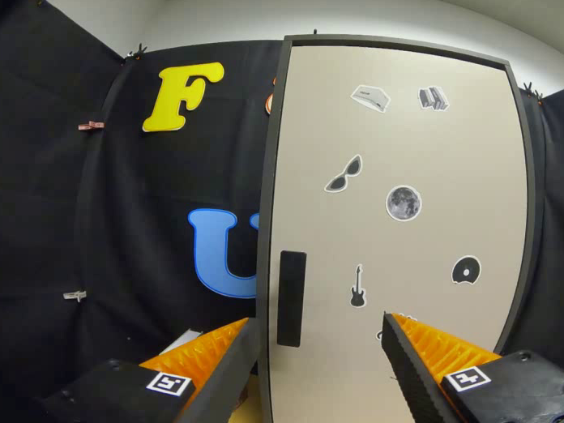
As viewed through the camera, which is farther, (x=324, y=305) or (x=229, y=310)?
(x=229, y=310)

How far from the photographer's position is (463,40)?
0.900 m

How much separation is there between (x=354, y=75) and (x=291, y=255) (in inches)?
11.34

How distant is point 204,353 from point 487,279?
33.1 cm

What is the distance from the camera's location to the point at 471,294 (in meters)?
0.259

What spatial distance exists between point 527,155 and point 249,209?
2.298 ft

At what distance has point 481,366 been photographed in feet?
0.193

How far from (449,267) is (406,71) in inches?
12.09

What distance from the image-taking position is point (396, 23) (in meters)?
0.924

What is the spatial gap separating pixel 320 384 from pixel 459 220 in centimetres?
33.0

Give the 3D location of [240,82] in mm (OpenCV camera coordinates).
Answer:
(-161, -510, 817)

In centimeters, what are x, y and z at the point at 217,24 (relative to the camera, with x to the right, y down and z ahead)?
(-34.3, -97.3, 90.4)

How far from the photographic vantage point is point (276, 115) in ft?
1.099

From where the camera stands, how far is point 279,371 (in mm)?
326

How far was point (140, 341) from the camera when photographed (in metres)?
0.813

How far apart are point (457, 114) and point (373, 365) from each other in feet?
1.339

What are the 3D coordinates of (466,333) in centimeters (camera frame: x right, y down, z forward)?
(23.9, 19.4, 25.7)

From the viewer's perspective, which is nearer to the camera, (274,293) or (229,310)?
(274,293)

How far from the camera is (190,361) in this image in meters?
0.097

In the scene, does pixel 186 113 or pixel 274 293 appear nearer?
pixel 274 293

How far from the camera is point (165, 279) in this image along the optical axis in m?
0.813
